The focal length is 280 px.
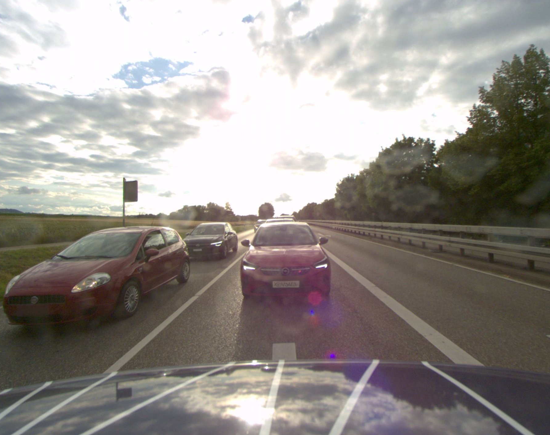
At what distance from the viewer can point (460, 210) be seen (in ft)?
89.9

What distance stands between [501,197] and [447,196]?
788 cm

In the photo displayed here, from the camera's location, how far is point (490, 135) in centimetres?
2023

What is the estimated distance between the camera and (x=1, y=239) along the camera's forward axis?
48.2 ft

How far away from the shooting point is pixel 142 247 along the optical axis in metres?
5.88

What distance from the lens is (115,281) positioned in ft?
14.4

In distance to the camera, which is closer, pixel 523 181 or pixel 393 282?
pixel 393 282

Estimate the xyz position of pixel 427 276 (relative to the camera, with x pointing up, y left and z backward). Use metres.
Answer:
(-1.58, -4.08, -7.31)

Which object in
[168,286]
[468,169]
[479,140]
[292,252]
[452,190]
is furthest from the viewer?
[452,190]

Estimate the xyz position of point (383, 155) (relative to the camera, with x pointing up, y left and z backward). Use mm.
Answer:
(9291, -16400, -42013)

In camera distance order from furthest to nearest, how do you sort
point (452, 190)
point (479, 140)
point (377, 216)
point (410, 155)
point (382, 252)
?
point (377, 216)
point (410, 155)
point (452, 190)
point (479, 140)
point (382, 252)

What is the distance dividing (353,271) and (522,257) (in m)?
4.04

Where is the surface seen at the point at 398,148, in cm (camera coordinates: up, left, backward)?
(1009, -1829, -4086)

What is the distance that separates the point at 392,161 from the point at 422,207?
28.8 feet

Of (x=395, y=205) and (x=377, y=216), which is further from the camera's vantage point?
(x=377, y=216)

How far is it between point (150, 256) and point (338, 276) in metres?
4.82

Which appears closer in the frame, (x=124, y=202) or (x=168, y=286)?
(x=168, y=286)

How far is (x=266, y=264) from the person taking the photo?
4934mm

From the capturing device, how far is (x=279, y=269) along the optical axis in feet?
15.8

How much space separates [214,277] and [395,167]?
37842 millimetres

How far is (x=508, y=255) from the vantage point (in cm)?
694

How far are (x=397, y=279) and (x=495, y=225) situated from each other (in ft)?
77.8

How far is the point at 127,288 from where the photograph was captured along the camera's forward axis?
14.8 ft
